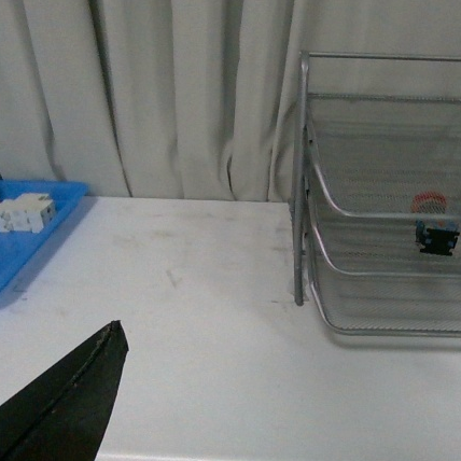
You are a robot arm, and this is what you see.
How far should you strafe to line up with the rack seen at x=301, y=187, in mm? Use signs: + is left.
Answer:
-44
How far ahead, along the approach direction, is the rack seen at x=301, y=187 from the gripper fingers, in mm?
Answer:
380
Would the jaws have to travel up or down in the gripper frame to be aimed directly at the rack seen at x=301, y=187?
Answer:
down
